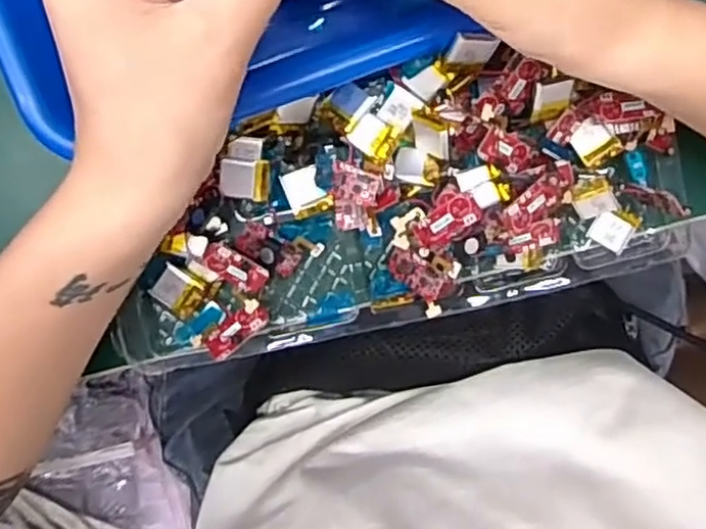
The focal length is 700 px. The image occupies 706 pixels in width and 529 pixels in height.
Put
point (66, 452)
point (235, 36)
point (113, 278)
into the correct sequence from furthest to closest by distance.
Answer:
point (66, 452) → point (113, 278) → point (235, 36)

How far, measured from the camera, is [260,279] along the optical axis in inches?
12.35

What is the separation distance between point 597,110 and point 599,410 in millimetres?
142

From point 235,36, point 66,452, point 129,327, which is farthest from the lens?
point 66,452

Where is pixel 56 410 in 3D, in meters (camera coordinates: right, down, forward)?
(-0.124, 0.060, 0.312)

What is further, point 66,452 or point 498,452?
point 66,452

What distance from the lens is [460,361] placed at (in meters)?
0.429

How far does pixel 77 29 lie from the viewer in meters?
0.216

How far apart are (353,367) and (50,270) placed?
0.238 meters

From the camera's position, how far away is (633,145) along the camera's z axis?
302 mm

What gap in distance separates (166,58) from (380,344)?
261 millimetres

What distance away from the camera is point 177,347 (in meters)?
0.333

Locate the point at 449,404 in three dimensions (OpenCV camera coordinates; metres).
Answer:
(0.052, 0.075, 0.382)

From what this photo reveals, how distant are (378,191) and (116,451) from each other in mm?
732

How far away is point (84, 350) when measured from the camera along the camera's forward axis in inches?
11.86

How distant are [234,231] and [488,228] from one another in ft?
0.366

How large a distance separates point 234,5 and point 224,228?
0.384 ft

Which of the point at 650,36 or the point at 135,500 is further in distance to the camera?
the point at 135,500

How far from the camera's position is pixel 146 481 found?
35.82 inches

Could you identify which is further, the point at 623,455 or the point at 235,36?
the point at 623,455

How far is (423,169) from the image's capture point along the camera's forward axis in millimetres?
303

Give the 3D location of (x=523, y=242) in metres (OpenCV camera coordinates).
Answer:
(0.076, -0.010, 0.306)

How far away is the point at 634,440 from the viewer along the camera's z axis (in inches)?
12.11
